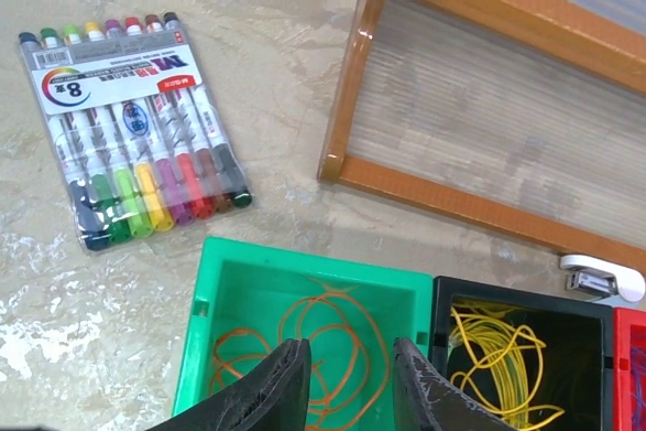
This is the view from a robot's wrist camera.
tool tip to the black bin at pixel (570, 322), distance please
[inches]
Estimated at 7.6 in.
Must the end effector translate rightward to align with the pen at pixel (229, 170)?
no
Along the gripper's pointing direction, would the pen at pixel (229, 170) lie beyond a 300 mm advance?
no
